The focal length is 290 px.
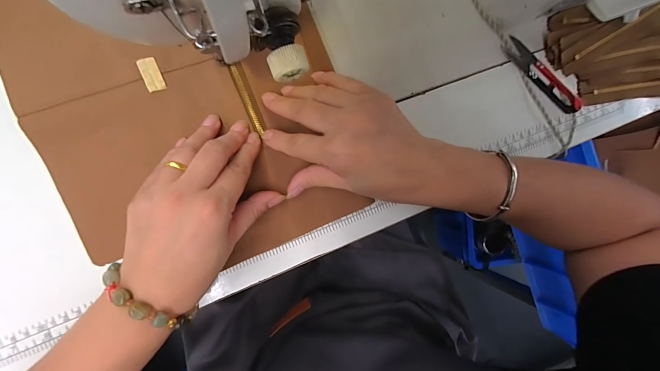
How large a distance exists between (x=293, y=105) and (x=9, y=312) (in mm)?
616

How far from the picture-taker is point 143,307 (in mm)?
196

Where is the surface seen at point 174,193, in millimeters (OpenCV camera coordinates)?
(-106, 5, 201)

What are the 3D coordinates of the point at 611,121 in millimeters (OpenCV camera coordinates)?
(306, -70, 319)

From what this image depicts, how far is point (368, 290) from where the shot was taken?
44.6 centimetres

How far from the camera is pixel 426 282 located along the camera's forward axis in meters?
0.458

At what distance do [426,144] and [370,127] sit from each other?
2.01 inches

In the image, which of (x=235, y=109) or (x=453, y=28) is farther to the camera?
(x=453, y=28)

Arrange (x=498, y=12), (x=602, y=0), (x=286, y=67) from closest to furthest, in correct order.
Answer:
(x=286, y=67) < (x=602, y=0) < (x=498, y=12)

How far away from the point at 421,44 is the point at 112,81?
283 millimetres

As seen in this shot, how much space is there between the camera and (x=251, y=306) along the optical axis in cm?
40.5

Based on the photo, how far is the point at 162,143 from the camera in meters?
0.254

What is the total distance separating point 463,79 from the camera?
0.994ft

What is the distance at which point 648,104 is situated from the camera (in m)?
0.326

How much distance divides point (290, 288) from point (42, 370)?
11.40 inches

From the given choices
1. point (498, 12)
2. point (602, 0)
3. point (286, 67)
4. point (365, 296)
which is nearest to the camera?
point (286, 67)

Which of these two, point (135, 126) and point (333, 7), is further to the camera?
point (333, 7)

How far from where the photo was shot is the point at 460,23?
0.986 ft

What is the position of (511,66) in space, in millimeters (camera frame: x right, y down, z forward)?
(190, -125, 307)

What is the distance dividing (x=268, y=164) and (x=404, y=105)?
5.74 inches

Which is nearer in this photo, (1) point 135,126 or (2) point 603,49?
(1) point 135,126

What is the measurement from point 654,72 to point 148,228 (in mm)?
515

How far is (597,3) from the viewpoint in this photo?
0.814 ft
